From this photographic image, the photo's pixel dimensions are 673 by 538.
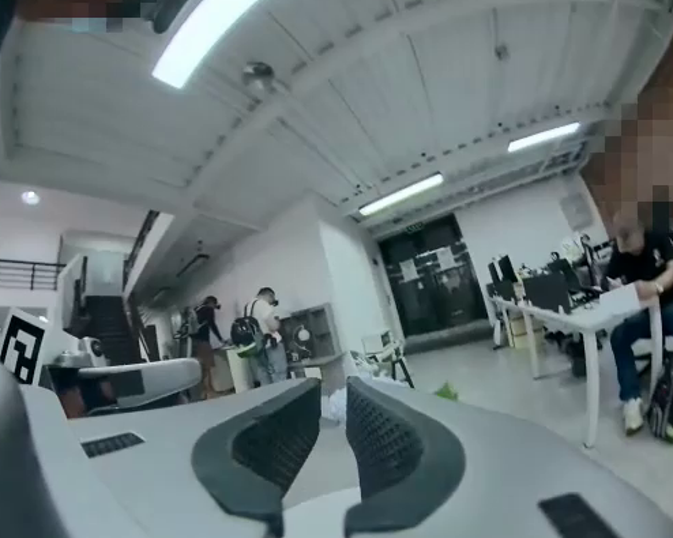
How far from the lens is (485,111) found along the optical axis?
6.681ft

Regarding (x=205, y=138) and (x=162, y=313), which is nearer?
(x=205, y=138)

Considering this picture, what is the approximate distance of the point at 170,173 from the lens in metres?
1.991

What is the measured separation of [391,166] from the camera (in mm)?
3005

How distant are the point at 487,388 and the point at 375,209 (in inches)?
114.94

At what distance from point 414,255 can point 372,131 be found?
3.594 m

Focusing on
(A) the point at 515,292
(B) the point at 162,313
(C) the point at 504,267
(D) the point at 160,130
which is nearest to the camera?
(D) the point at 160,130

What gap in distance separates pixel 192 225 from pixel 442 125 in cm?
411.2

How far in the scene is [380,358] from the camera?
2545 mm

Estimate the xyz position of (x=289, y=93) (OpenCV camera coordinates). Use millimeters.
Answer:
(-379, -1457, 1393)

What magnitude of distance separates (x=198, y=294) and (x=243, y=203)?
2937 mm

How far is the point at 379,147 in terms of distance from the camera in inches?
100.48

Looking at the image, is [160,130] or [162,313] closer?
[160,130]

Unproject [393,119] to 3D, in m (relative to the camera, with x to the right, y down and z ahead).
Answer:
(0.672, -1.775, 2.108)

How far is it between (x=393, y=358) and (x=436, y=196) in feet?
10.798

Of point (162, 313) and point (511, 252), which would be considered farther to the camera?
point (162, 313)

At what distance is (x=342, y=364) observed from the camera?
246.0 cm

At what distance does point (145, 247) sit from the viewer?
10.900 feet

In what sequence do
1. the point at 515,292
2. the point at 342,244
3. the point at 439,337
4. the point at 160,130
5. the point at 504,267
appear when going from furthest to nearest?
1. the point at 439,337
2. the point at 342,244
3. the point at 504,267
4. the point at 515,292
5. the point at 160,130

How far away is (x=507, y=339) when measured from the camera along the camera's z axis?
3.009 metres

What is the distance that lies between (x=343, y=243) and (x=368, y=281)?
0.950 metres

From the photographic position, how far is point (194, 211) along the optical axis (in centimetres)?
247.4

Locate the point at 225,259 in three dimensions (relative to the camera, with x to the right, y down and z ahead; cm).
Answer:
(-233.1, -21.1, 401.5)
